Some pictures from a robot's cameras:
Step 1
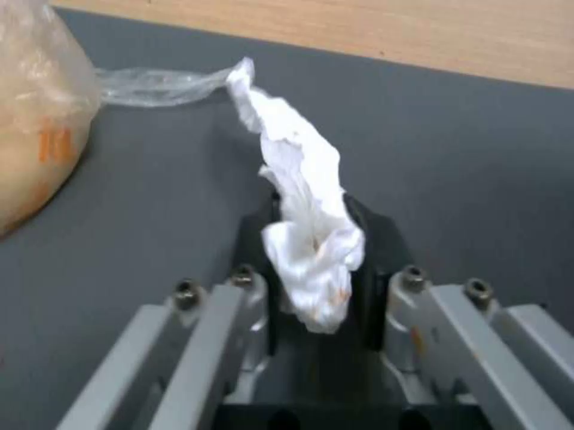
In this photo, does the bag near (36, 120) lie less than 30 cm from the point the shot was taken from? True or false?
True
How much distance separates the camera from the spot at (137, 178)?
13.7 cm
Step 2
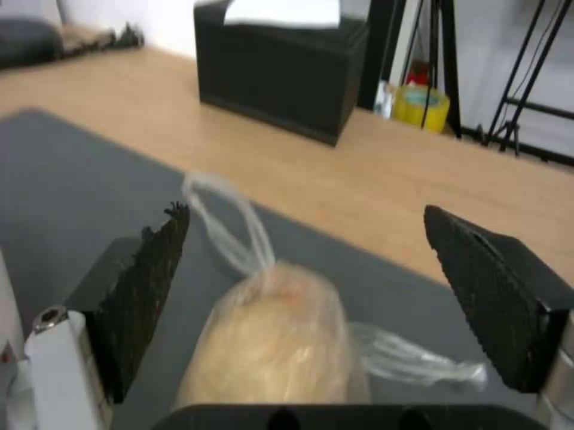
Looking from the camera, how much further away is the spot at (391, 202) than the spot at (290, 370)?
18.1 cm
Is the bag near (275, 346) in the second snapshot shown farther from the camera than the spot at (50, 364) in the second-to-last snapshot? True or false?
True
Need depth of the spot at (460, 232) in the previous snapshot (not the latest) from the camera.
14.6 cm
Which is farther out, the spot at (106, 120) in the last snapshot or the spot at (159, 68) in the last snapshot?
The spot at (159, 68) in the last snapshot
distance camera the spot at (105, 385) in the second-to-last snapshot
5.6 cm
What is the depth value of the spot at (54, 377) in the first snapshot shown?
9.1 cm
